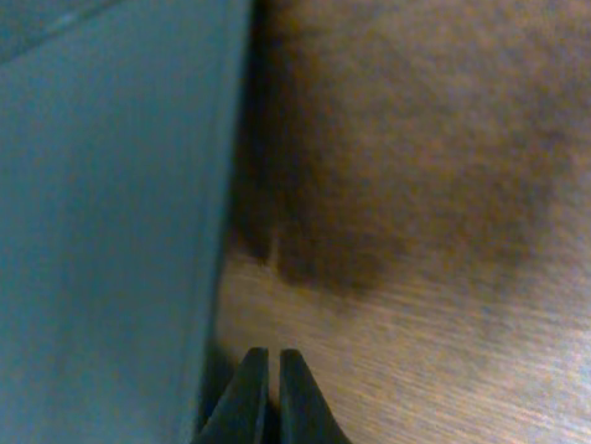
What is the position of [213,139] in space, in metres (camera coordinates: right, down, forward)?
(-0.019, -0.019, 0.092)

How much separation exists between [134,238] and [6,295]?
3.51 inches

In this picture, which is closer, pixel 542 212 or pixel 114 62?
pixel 542 212

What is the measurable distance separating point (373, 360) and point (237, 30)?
9.1 centimetres

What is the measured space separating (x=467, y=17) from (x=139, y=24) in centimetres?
8.6

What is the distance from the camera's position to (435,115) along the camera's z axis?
79 mm

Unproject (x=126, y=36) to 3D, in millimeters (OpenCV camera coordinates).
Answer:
(-49, -53, 112)

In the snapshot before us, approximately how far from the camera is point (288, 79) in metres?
0.10

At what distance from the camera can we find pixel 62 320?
12.8 centimetres

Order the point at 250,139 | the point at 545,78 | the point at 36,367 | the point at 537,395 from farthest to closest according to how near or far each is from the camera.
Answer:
the point at 36,367 > the point at 250,139 > the point at 537,395 > the point at 545,78

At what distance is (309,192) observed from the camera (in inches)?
4.06

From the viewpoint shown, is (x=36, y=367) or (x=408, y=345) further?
(x=36, y=367)

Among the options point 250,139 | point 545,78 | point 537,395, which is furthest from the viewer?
point 250,139

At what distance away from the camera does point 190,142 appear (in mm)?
96

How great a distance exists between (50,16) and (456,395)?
17.9cm

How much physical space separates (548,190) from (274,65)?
0.06 meters

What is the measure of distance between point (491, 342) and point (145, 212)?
8.9 cm

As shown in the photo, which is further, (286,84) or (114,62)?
(114,62)

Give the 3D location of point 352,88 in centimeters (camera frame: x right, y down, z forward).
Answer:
(1.2, -2.8, 8.6)

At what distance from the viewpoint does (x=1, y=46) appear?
16.8 cm

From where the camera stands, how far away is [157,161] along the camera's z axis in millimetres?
103

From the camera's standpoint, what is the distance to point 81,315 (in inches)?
4.78

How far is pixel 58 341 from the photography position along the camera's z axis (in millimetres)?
128
